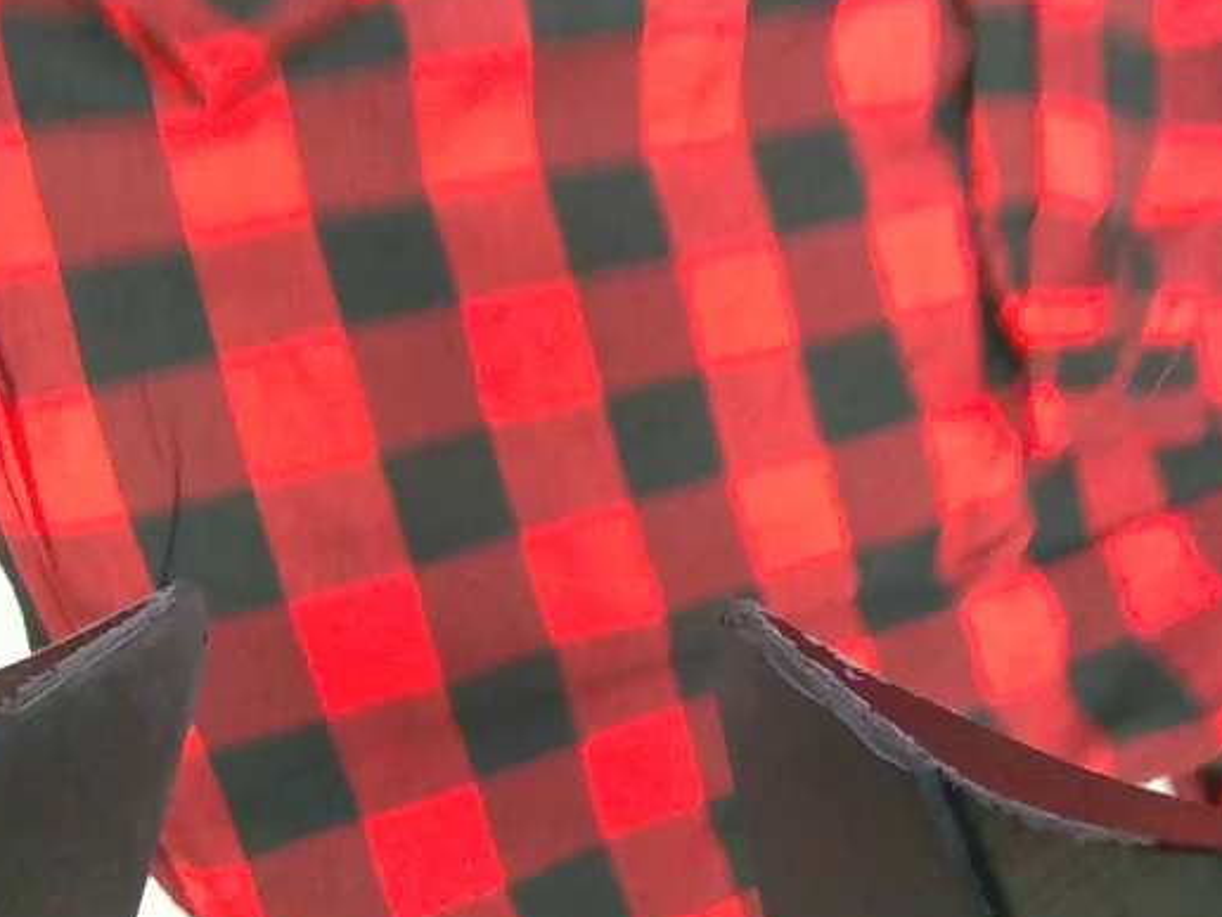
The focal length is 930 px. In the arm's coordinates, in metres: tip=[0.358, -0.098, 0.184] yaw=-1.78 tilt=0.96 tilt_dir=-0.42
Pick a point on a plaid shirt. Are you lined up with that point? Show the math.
Plaid shirt: pixel (489, 302)
Spot straight below the gripper: (344, 578)
Error right in the picture ≈ 0.047 m
Error up in the picture ≈ 0.093 m
Picture right, in the arm's axes = (cos(yaw), sin(yaw)) = (cos(-1.78), sin(-1.78)) = (-0.208, -0.978)
Picture up, in the arm's axes = (-sin(yaw), cos(yaw)) = (0.978, -0.208)
Move = error right × picture right + error up × picture up = 0.047 × (-0.208, -0.978) + 0.093 × (0.978, -0.208) = (0.081, -0.065) m
Goal = tip + move = (0.358, -0.098) + (0.081, -0.065) = (0.439, -0.163) m
Distance to move = √(0.081² + (-0.065)²) = 0.104 m
Lined up (within 0.02 m)? 0.104 ≥ 0.02, so no
